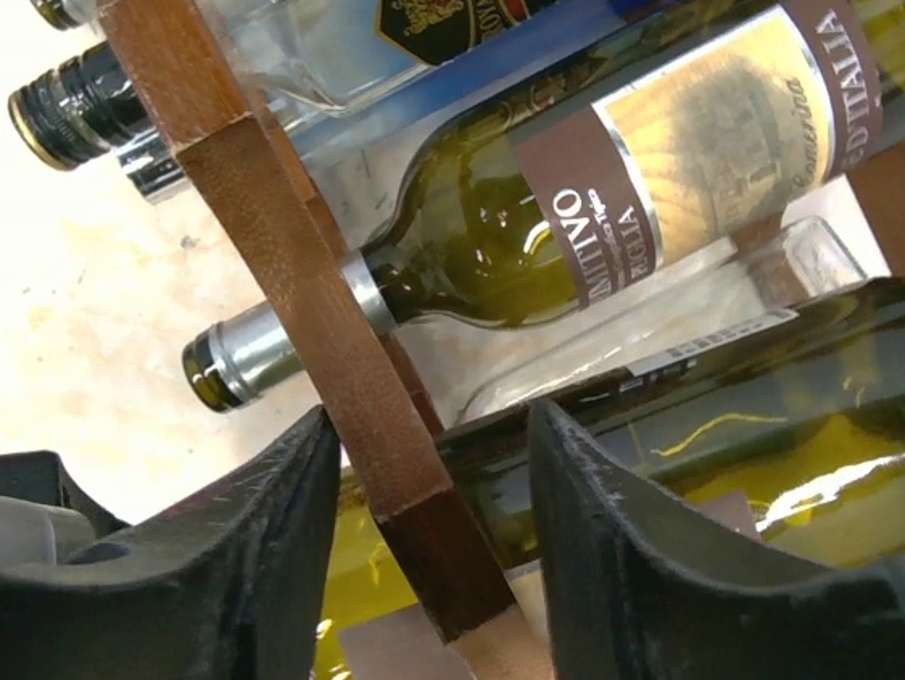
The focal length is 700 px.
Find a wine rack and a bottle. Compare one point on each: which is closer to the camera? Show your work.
Wine rack: pixel (224, 134), depth: about 11.8 cm
Bottle: pixel (683, 126), depth: about 19.1 cm
Comparison: 11.8 < 19.1
Answer: wine rack
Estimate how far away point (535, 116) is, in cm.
20.2
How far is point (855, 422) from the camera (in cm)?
16.5
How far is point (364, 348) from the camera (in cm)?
12.5
